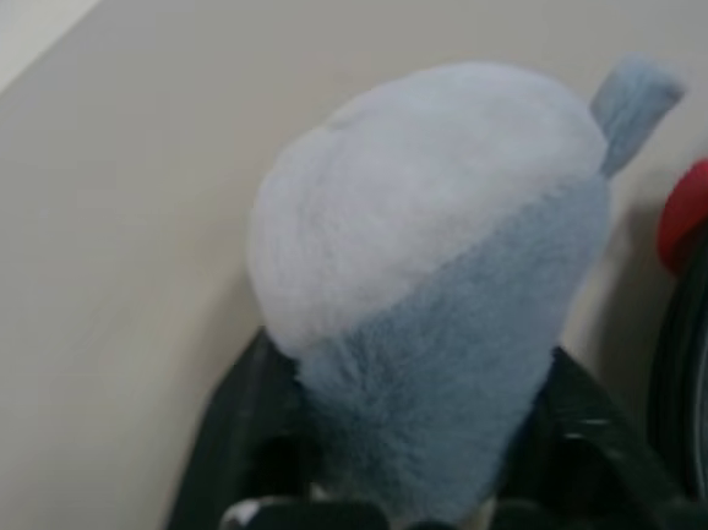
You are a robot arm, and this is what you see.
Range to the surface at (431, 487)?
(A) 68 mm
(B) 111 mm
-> (A)
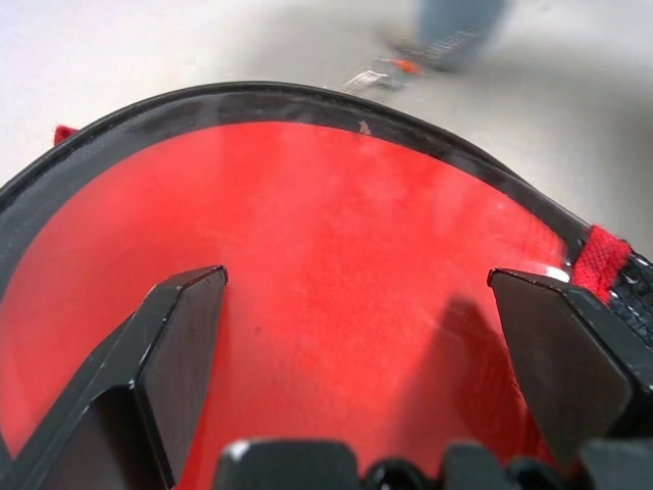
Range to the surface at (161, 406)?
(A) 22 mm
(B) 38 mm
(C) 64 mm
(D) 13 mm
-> (C)
